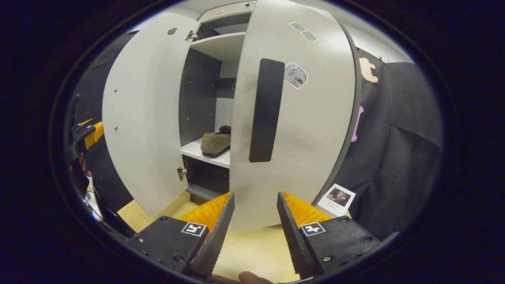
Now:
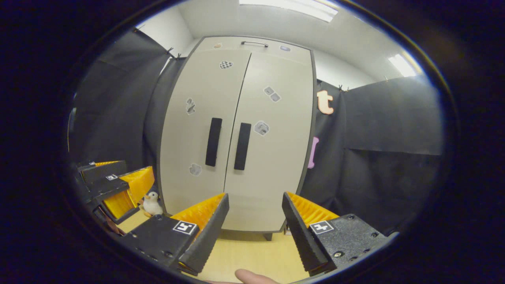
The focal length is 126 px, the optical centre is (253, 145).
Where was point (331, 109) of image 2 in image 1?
[375, 78]
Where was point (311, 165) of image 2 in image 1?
[354, 138]
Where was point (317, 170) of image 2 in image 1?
[359, 145]
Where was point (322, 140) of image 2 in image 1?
[367, 111]
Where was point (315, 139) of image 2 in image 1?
[360, 107]
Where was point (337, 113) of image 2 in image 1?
[382, 82]
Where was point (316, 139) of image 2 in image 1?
[361, 109]
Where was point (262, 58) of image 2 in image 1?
out of view
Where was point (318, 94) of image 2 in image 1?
[359, 59]
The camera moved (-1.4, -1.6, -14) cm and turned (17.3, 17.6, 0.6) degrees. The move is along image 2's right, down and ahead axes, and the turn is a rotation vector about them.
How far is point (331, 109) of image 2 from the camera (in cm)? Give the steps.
Same point in image 1: (375, 78)
Lens distortion: too large to triangulate
Estimated depth ≈ 96.7 cm
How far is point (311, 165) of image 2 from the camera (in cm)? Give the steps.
Same point in image 1: (354, 138)
Lens distortion: too large to triangulate
Estimated depth ≈ 99.2 cm
